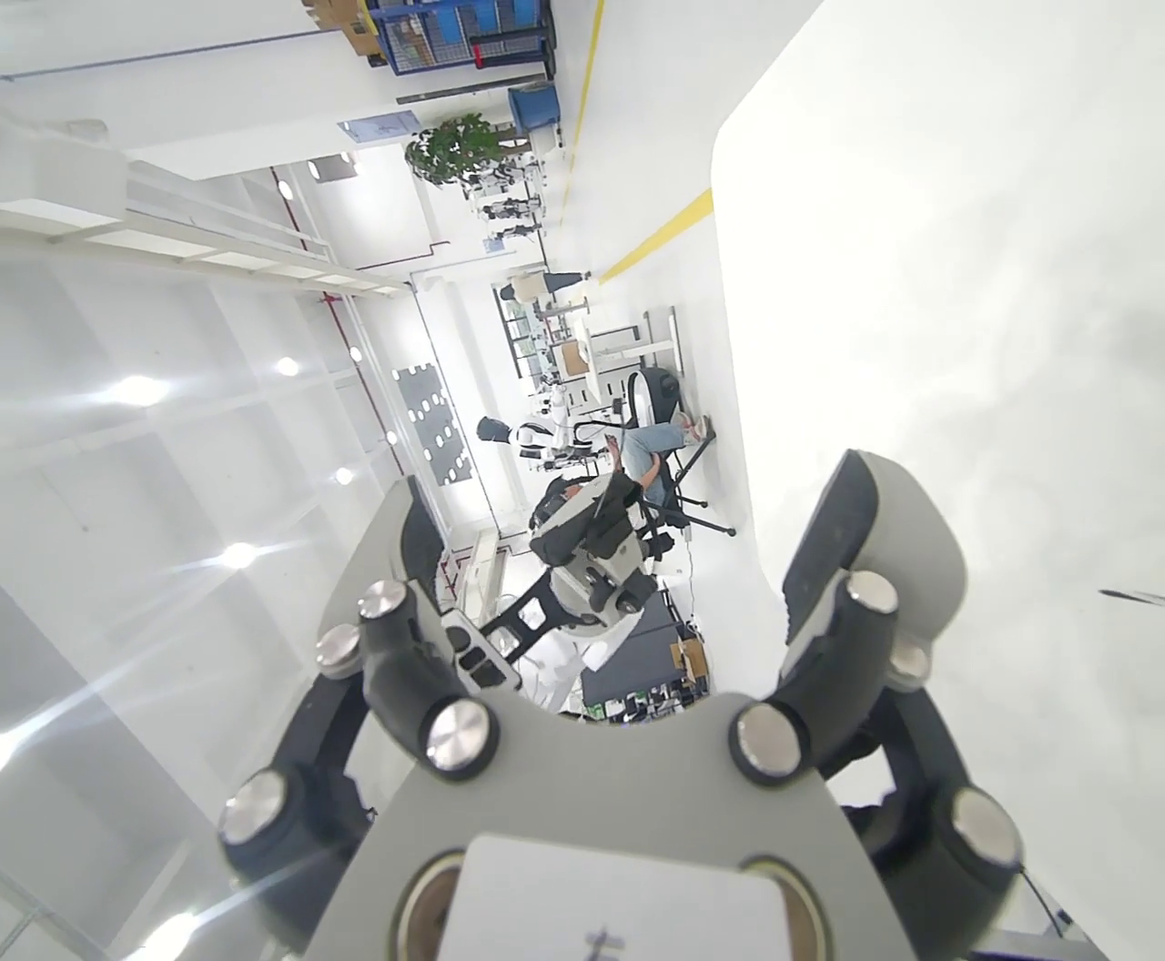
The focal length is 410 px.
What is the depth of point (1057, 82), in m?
0.163
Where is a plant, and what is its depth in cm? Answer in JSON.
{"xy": [450, 151], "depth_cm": 450.7}
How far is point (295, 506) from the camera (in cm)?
455.4
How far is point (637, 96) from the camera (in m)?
2.351
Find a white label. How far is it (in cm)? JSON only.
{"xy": [528, 899], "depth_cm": 4.3}
